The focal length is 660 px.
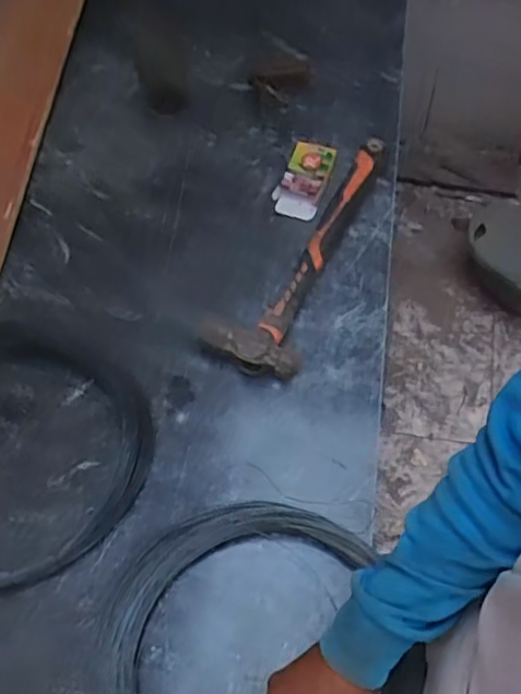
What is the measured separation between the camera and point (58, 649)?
599mm

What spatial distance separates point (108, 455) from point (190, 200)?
354mm

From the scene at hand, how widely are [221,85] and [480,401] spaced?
37.94 inches

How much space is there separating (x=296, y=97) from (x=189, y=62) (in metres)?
0.15

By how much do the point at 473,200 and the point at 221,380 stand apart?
1.40m

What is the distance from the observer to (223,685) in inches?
22.74

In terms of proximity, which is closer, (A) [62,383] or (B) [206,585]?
(B) [206,585]

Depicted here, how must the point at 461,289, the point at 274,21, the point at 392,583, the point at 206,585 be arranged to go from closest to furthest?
the point at 392,583 → the point at 206,585 → the point at 274,21 → the point at 461,289

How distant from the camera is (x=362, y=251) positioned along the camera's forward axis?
830 millimetres

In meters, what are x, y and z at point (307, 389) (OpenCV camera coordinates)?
(0.053, 0.050, 0.738)

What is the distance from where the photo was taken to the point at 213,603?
61.2 cm

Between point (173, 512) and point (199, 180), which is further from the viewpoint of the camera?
point (199, 180)

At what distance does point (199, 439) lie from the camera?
2.322 feet

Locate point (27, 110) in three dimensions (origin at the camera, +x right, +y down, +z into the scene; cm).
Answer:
(-31.5, -31.4, 96.6)

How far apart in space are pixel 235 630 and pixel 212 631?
0.02m

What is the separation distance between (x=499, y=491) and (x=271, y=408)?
13.35 inches

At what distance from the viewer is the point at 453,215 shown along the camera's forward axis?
1885 millimetres

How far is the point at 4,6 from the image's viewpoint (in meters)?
1.13

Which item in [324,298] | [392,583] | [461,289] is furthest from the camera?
[461,289]

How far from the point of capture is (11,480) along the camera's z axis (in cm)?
69.3

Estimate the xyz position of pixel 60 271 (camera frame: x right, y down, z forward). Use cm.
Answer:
(-24.2, -8.7, 83.4)

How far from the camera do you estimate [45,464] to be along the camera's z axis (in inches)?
27.75

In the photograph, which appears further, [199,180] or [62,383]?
[199,180]
